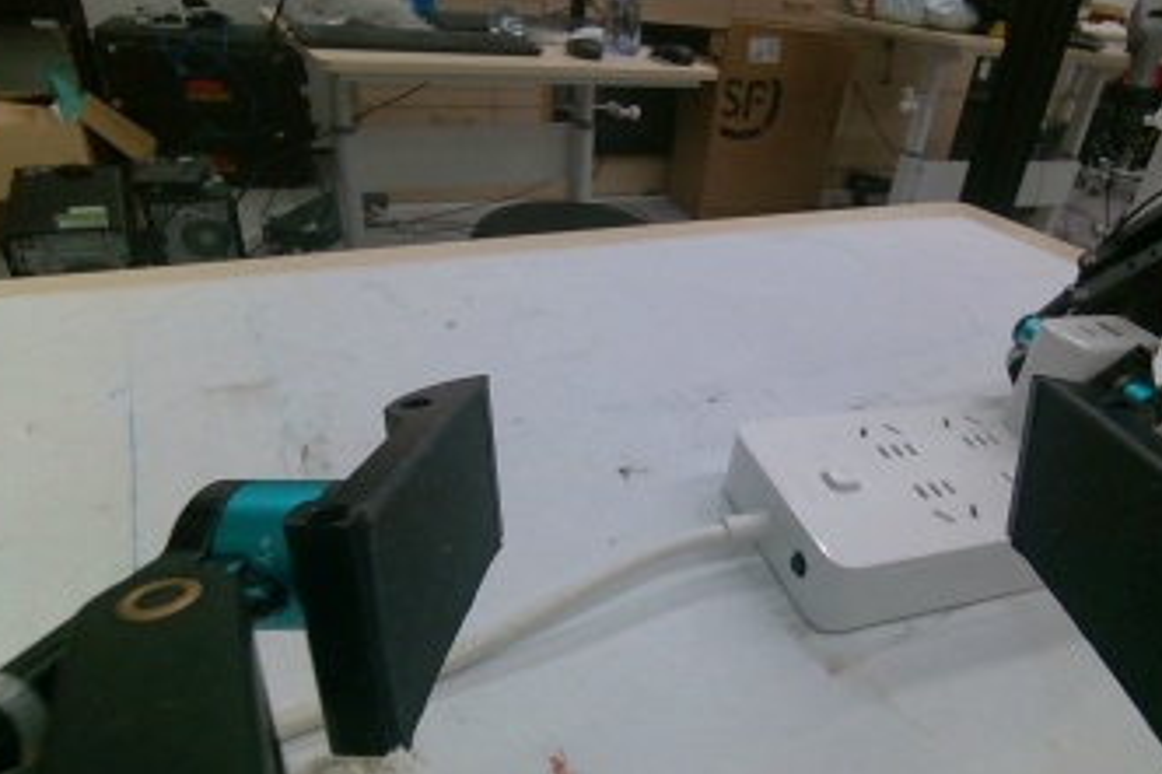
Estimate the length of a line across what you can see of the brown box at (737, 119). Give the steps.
Physical size ~ 56.5 cm
Edges: (682, 112), (831, 133)
Apparent size = sqrt((831 - 682)**2 + (133 - 112)**2) = 150 px
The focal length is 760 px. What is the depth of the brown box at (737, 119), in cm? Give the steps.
Depth = focal length * physical size / apparent size = 760 * 56.5 / 150 = 286.3 cm
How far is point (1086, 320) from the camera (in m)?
0.323
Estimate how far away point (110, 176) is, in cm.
145.3
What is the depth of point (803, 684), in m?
0.237
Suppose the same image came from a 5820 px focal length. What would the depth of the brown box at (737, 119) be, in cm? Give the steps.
Depth = focal length * physical size / apparent size = 5820 * 56.5 / 150 = 2192.2 cm
